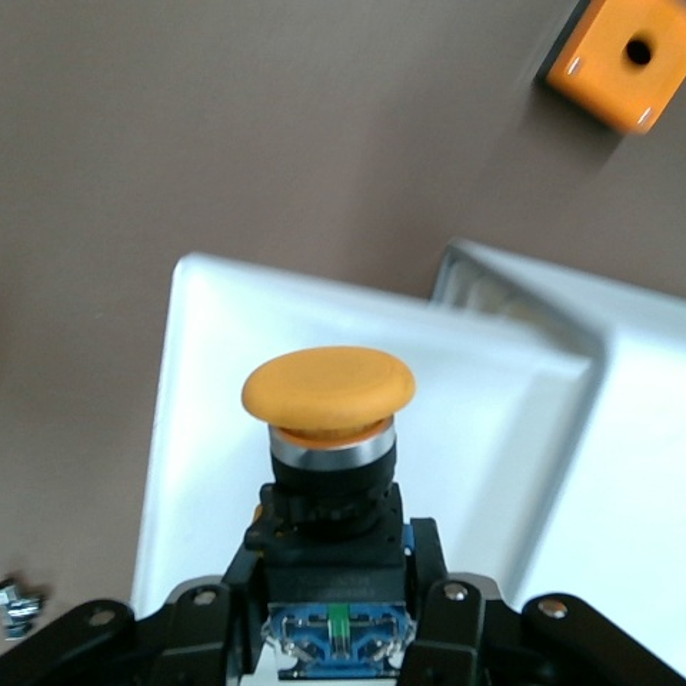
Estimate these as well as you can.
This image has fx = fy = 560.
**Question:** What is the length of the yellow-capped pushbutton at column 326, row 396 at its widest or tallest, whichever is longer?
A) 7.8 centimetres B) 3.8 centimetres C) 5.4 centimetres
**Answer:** B)

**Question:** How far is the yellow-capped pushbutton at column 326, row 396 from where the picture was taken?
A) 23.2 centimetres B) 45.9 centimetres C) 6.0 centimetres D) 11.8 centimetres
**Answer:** D)

